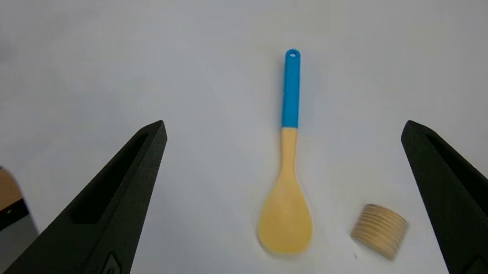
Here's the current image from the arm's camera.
Let me know the depth of the spoon at (x=288, y=170). A rough figure will do.
26 cm
Depth of the spot at pixel (x=228, y=191) from the viewer? A rough figure will do.
26 cm
What is the true 3D distance from the spot at pixel (x=483, y=53) to the spoon at (x=288, y=170)? A rough figure will do.
25 cm
Depth to the ridged disc at (x=379, y=231), please. A rough figure will do.
23 cm
For this image, determine the depth of the spot at pixel (x=260, y=223). A rough figure will do.
24 cm
From the camera, how far is the spot at pixel (x=17, y=182)? A rough figure will do.
27 cm
Please tell me the depth of the spot at pixel (x=426, y=246) as seen from the camera. A rough figure will do.
24 cm
